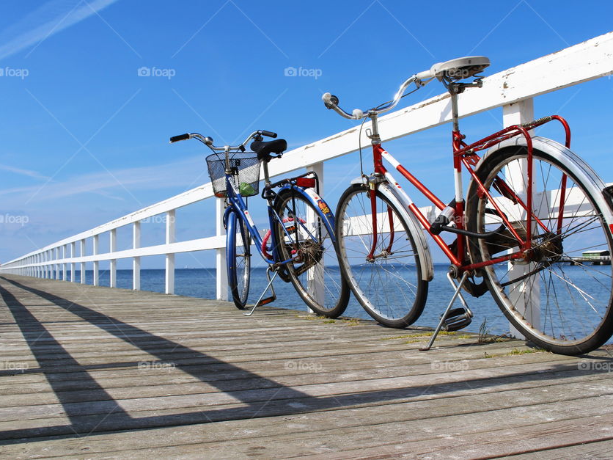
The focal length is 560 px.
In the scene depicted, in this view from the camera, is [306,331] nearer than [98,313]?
Yes

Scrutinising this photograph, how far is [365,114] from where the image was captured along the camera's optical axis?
275 cm

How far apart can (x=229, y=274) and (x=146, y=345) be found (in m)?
1.48

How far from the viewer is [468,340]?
98.9 inches

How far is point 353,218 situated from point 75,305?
312 cm

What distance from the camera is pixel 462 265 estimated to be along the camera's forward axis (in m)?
2.34

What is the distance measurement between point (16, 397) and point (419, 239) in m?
1.72

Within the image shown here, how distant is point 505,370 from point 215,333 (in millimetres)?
1571

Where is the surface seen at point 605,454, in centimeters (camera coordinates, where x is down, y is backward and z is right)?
(43, -108, 57)

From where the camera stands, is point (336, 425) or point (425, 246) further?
point (425, 246)

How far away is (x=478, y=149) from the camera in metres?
2.24

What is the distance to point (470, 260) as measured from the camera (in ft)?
7.67

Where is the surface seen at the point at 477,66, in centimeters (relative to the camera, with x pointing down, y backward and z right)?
(-65, -224, 68)

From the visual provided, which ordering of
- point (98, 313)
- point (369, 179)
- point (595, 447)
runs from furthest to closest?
1. point (98, 313)
2. point (369, 179)
3. point (595, 447)

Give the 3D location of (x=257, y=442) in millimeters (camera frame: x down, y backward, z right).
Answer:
(456, -1195, -106)

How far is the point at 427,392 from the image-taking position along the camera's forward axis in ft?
5.26

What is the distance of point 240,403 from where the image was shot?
152cm

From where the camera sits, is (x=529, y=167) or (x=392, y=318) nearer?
(x=529, y=167)

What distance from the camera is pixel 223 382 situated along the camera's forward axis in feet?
5.84

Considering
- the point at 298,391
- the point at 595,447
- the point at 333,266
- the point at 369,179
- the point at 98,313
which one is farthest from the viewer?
the point at 98,313

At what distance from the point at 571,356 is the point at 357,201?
54.2 inches

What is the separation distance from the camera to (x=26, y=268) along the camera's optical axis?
25.1 m

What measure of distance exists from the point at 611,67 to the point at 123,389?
194 cm
